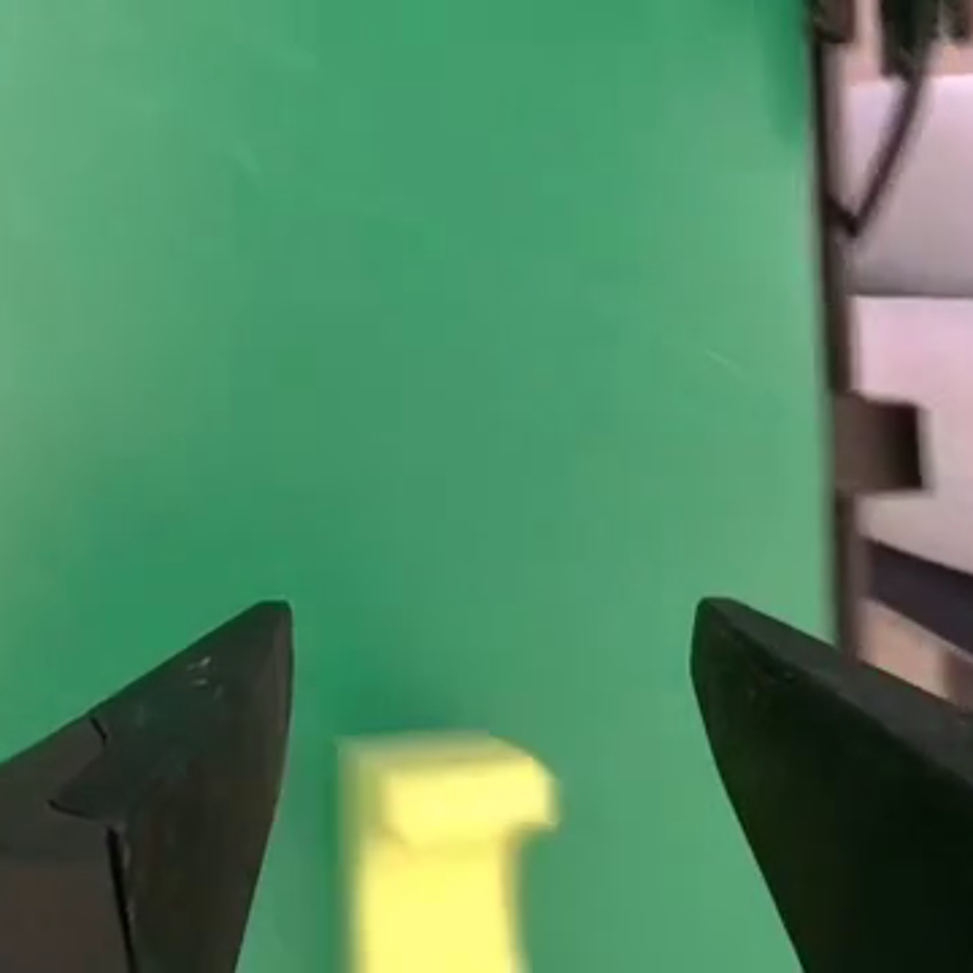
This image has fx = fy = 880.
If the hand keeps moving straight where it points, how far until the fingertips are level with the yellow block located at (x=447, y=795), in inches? 1.2 in.
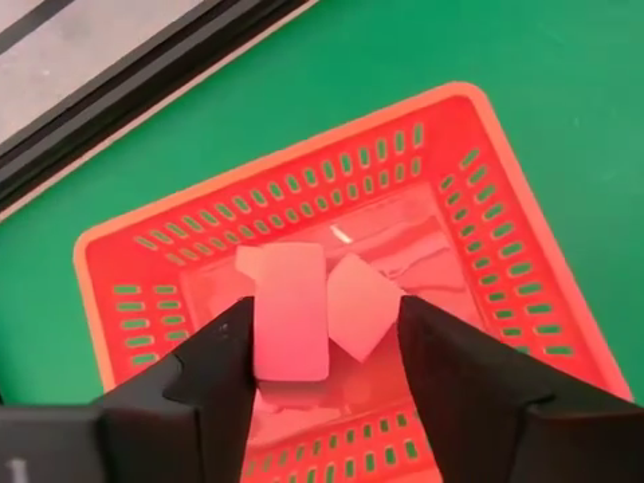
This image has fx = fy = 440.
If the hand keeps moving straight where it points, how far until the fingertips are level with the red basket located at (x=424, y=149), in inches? 3.0 in.
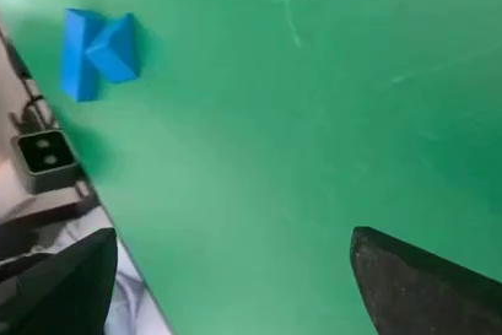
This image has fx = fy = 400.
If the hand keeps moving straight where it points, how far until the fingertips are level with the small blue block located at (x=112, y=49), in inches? 6.4 in.
